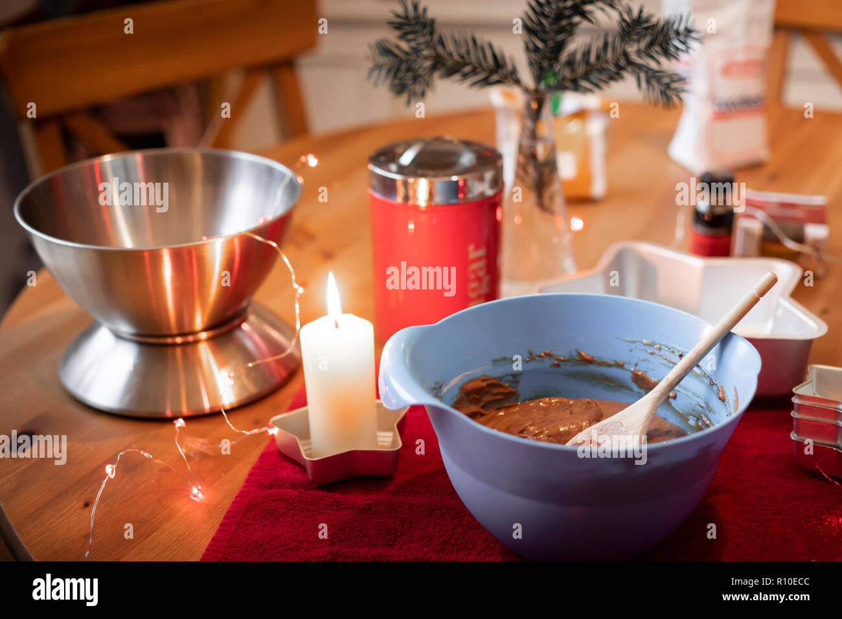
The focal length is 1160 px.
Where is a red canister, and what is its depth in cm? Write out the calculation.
Position in the image: (434, 230)
Edge pixels: (418, 322), (447, 137)
Span in pixels = √((447 − 418)² + (322 − 137)²) = 187 px
Actual span ≈ 15.6 cm
Distance = focal length × actual span ÷ span in pixels = 1160 × 15.6 ÷ 187 = 96.8 cm
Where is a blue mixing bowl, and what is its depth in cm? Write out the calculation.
Position in the image: (554, 472)
Edge pixels: (379, 378), (723, 445)
Span in pixels = √((723 − 379)² + (445 − 378)²) = 350 px
Actual span ≈ 23.2 cm
Distance = focal length × actual span ÷ span in pixels = 1160 × 23.2 ÷ 350 = 76.9 cm
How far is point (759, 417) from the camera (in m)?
0.93
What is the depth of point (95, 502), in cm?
84.8
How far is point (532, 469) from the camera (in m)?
0.72
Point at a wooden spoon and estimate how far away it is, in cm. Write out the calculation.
Position in the image: (661, 391)
Edge pixels: (567, 443), (777, 278)
Span in pixels = √((777 − 567)² + (443 − 278)²) = 267 px
Actual span ≈ 18.5 cm
Distance = focal length × actual span ÷ span in pixels = 1160 × 18.5 ÷ 267 = 80.4 cm
